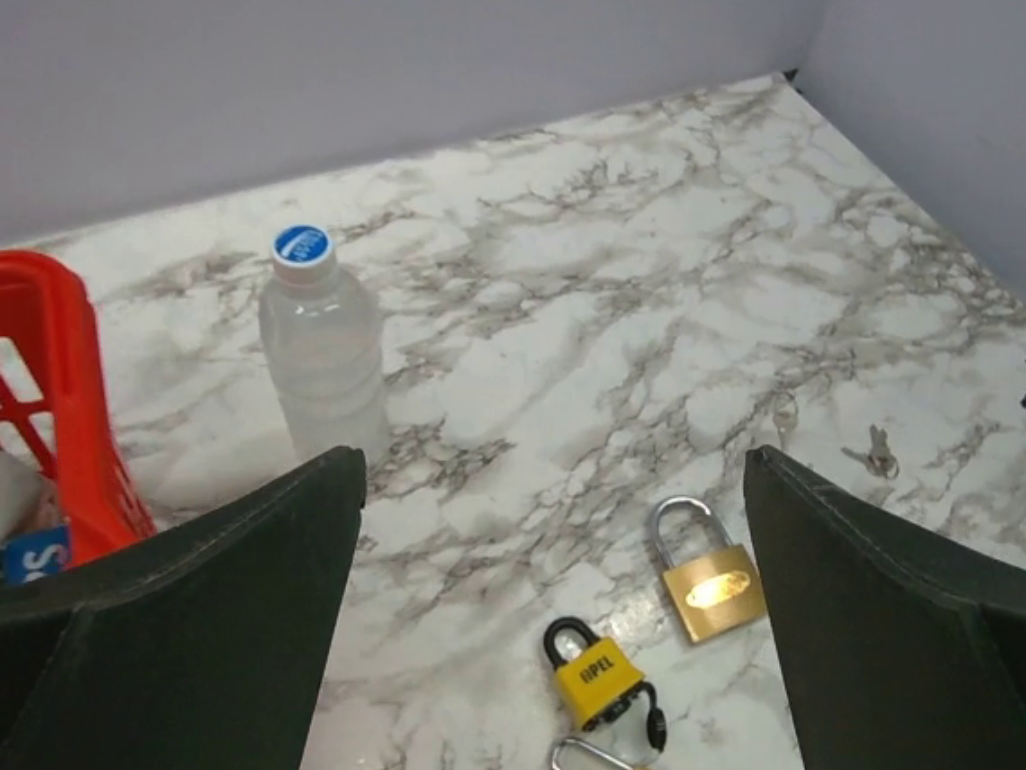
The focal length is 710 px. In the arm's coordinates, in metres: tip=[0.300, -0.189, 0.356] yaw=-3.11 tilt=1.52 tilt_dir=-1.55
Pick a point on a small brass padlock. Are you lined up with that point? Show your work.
Small brass padlock: pixel (598, 684)
Where the gripper would land if it went straight down: (467, 742)
Offset right in the picture ~ 0.073 m
Offset up in the picture ~ 0.030 m
Picture right, in the arm's axes = (cos(yaw), sin(yaw)) = (cos(-3.11), sin(-3.11)) = (-1.000, -0.032)
Picture up, in the arm's axes = (-sin(yaw), cos(yaw)) = (0.032, -1.000)
Move = offset right * picture right + offset up * picture up = 0.073 * (-1.000, -0.032) + 0.030 * (0.032, -1.000) = (-0.072, -0.032) m
New position = tip + move = (0.300, -0.189) + (-0.072, -0.032) = (0.228, -0.221) m
Length of the move = sqrt((-0.072)**2 + (-0.032)**2) = 0.079 m
Lined up (within 0.02 m)? 0.079 >= 0.02, so no
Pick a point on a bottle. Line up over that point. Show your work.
Bottle: pixel (321, 321)
Where the gripper would land if it went straight down: (467, 742)
Offset right in the picture ~ -0.100 m
Offset up in the picture ~ 0.165 m
Picture right, in the arm's axes = (cos(yaw), sin(yaw)) = (cos(-3.11), sin(-3.11)) = (-1.000, -0.032)
Picture up, in the arm's axes = (-sin(yaw), cos(yaw)) = (0.032, -1.000)
Move = offset right * picture right + offset up * picture up = -0.100 * (-1.000, -0.032) + 0.165 * (0.032, -1.000) = (0.105, -0.162) m
New position = tip + move = (0.300, -0.189) + (0.105, -0.162) = (0.405, -0.351) m
Length of the move = sqrt(0.105**2 + (-0.162)**2) = 0.193 m
Lined up before moving (within 0.02 m)? 0.193 >= 0.02, so no
